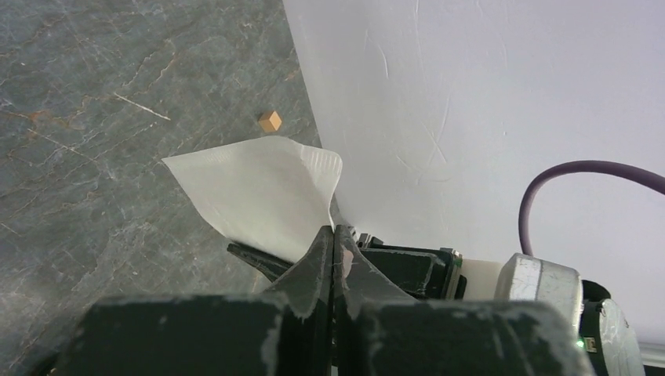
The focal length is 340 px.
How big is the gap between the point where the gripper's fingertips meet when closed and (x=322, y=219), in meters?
0.011

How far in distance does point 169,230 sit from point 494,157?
1.897ft

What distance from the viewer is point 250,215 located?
184 millimetres

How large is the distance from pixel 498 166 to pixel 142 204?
0.609m

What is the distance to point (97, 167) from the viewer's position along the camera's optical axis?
0.344 meters

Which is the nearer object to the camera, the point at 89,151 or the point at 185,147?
the point at 89,151

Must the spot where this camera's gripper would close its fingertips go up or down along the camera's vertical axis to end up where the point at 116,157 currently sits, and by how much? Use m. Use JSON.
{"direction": "up", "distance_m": 0.052}

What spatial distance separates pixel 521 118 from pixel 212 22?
21.39 inches

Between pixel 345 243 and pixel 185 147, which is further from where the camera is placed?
pixel 185 147

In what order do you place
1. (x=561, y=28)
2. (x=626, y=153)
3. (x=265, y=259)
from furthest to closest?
(x=626, y=153) > (x=561, y=28) > (x=265, y=259)

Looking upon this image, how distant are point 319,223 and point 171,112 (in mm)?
349

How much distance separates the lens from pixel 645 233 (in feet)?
2.033

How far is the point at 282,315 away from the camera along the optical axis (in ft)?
0.119

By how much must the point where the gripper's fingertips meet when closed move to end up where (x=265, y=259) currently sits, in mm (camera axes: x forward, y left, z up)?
(46, 40, -22)

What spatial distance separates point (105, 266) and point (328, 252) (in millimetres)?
340

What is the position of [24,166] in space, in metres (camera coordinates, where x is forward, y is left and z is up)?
(0.293, 0.273, 0.020)

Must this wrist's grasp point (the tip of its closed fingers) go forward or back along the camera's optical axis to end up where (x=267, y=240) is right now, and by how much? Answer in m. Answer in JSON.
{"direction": "forward", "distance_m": 0.040}

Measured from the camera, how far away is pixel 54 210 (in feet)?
1.016

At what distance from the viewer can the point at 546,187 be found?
64.9cm

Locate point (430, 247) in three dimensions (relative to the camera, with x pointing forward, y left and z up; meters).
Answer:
(0.797, -0.217, -0.137)

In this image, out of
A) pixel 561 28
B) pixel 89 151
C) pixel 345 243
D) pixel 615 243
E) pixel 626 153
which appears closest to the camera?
pixel 345 243

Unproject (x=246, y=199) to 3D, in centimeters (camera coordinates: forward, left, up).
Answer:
(17.8, 4.8, -0.5)

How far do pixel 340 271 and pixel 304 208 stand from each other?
0.237ft

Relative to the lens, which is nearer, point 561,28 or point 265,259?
point 265,259

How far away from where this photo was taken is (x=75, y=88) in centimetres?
33.1

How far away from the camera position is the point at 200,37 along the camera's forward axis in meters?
0.471

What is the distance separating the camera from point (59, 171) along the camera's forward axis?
316 millimetres
